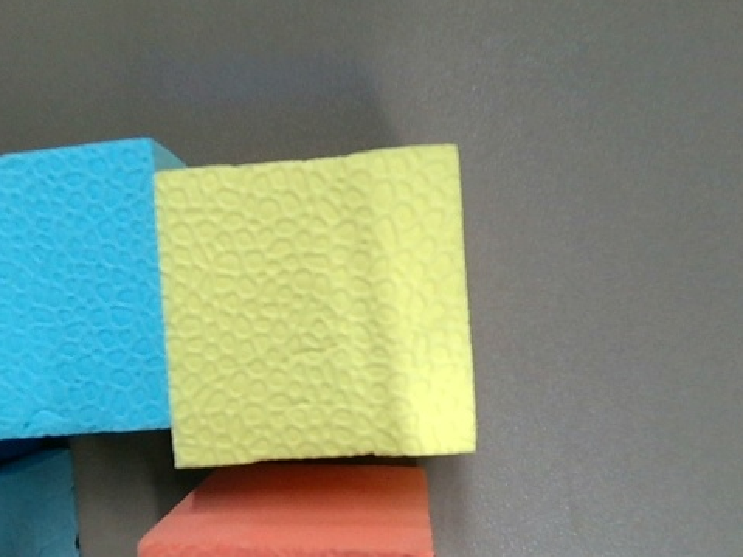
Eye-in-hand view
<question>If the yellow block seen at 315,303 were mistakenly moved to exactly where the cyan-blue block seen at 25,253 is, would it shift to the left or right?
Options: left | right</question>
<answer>left</answer>
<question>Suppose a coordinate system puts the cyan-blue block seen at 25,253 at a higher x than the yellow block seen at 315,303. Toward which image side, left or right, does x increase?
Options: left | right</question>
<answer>left</answer>
